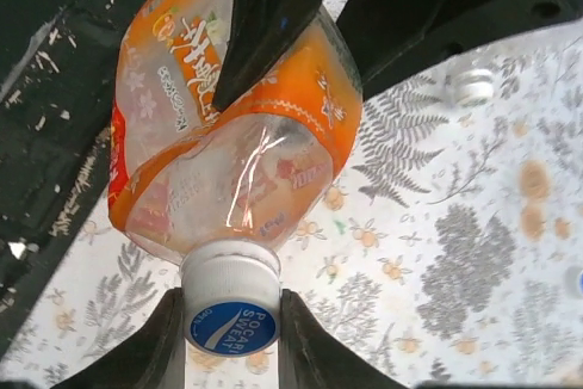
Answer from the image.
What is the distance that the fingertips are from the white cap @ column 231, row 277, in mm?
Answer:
21
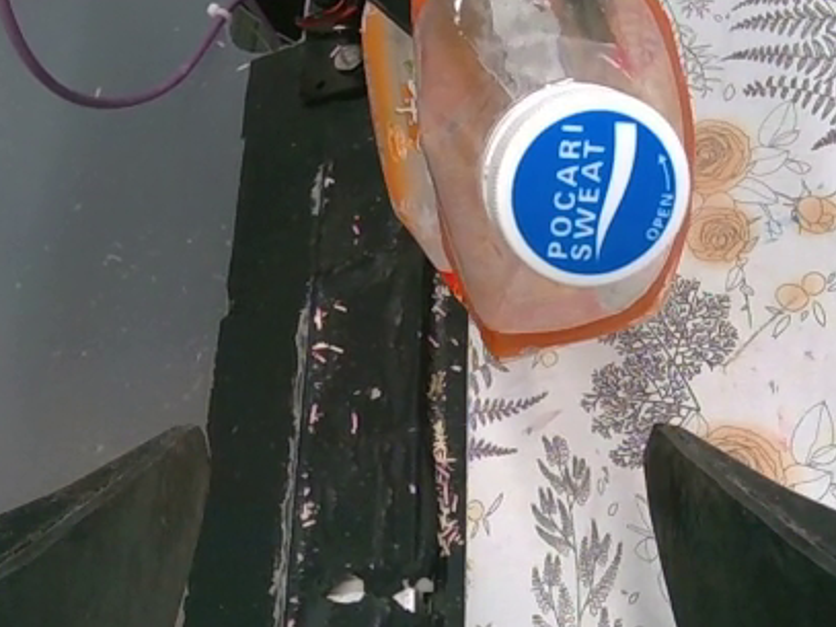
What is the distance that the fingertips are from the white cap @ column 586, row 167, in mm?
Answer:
59
